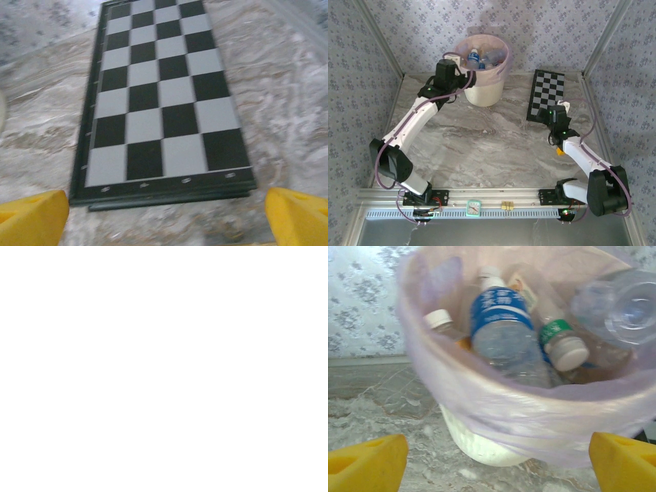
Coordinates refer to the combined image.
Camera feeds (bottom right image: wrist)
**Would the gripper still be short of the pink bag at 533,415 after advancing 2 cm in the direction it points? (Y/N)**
Y

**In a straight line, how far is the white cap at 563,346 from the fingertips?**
15.6 cm

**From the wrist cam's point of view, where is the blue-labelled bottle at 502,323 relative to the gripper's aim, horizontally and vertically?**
0.4 cm to the right and 3.2 cm up

